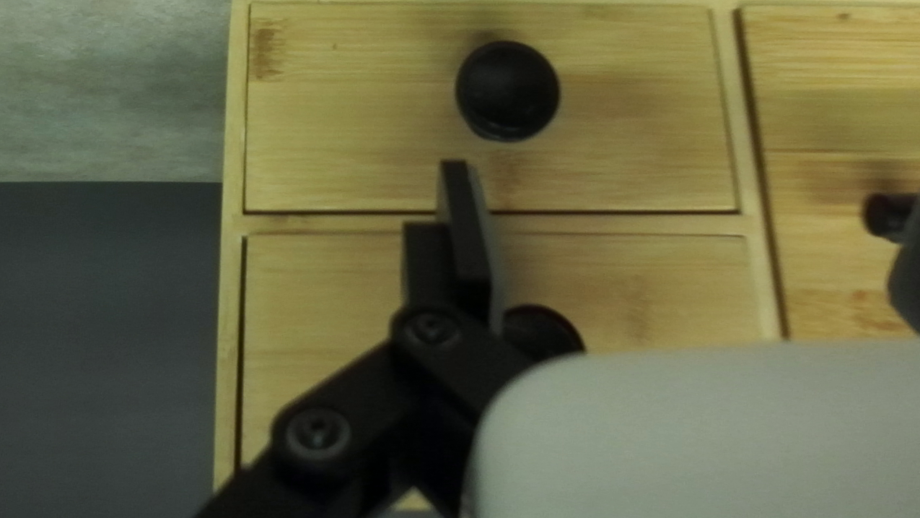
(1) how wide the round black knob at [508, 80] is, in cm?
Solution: 3.0 cm
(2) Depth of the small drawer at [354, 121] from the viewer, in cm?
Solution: 23.8 cm
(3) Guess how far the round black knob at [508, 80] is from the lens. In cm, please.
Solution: 22.4 cm
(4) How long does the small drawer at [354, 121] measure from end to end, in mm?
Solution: 151 mm
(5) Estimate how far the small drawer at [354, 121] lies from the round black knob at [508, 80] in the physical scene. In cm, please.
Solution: 4.8 cm
